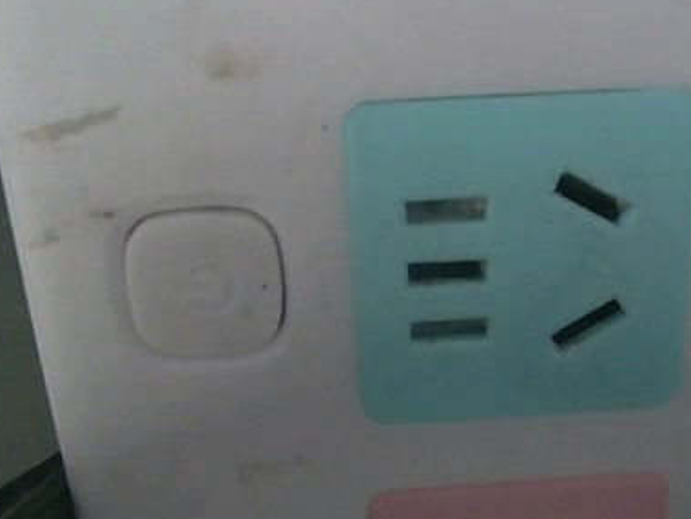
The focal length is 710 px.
the spot at (247, 229) distance from viewpoint: 7.1 centimetres
the spot at (115, 391) depth: 7.8 centimetres
viewer distance to the spot at (360, 198): 7.0 centimetres
straight-line distance the spot at (115, 391) to the spot at (330, 33): 4.4 centimetres
camera range to the spot at (340, 478): 8.0 centimetres
